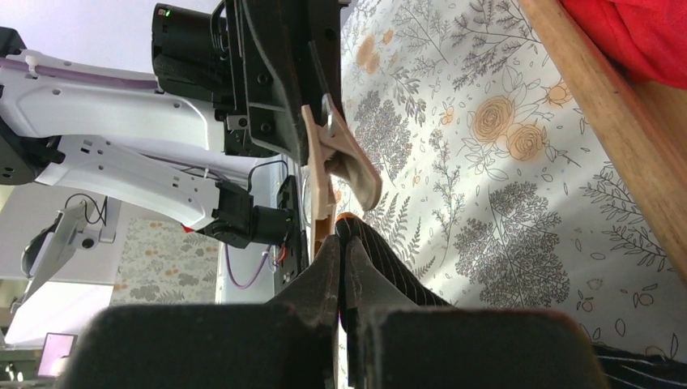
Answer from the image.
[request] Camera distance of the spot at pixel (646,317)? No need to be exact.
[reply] 18 centimetres.
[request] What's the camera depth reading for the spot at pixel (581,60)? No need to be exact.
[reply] 18 centimetres.
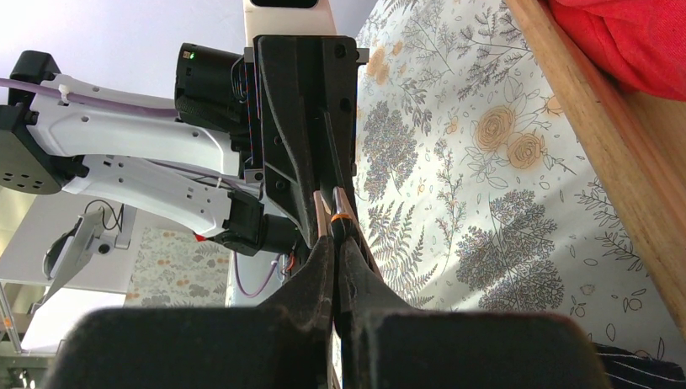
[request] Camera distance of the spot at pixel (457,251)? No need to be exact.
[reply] 31 centimetres.
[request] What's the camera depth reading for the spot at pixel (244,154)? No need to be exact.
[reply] 35 centimetres.
